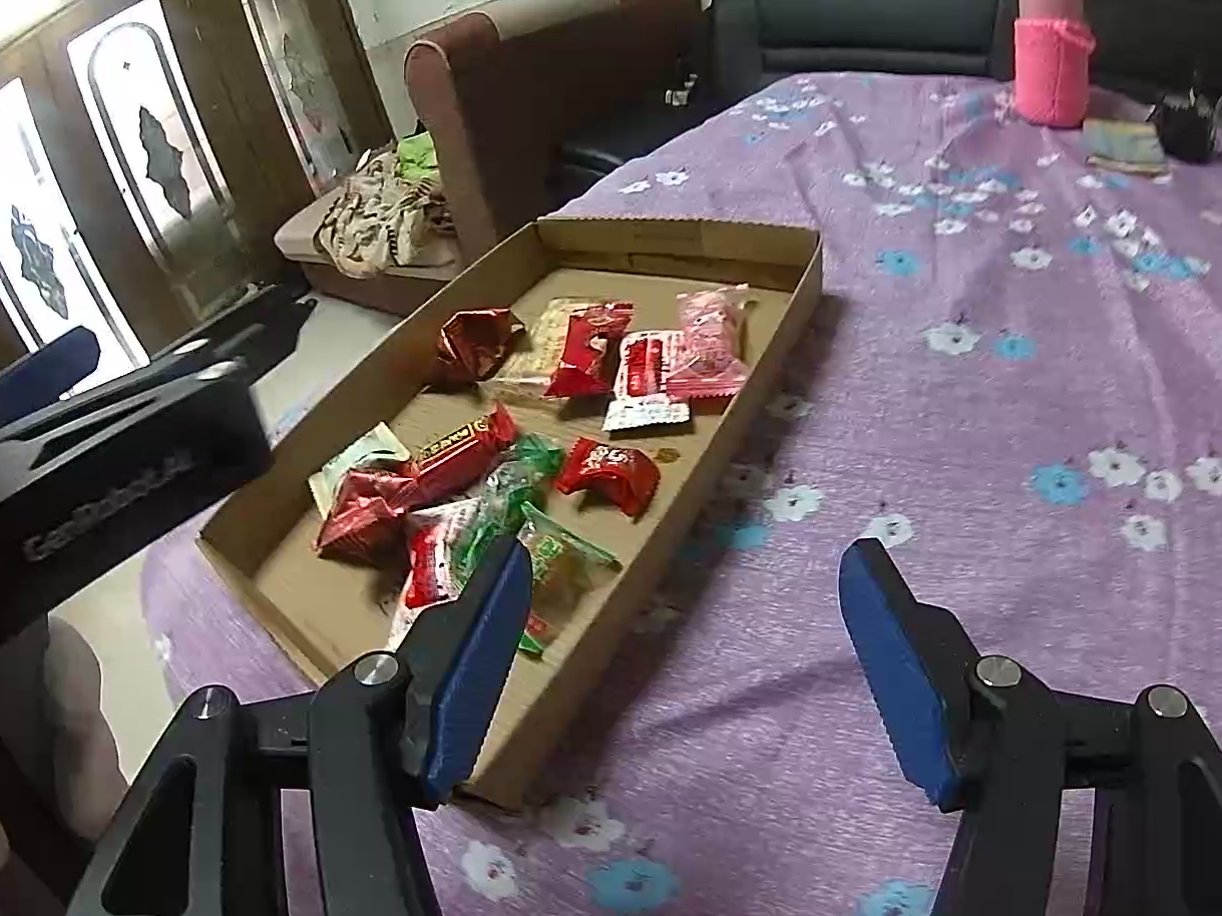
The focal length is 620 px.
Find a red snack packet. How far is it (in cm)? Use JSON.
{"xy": [623, 474], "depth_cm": 23.7}
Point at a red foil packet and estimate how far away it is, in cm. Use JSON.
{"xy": [478, 339], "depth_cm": 32.3}
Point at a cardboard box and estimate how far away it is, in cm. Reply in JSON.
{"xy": [322, 610], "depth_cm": 22.4}
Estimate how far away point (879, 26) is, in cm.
129.7
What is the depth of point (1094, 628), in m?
0.163
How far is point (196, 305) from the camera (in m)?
2.254
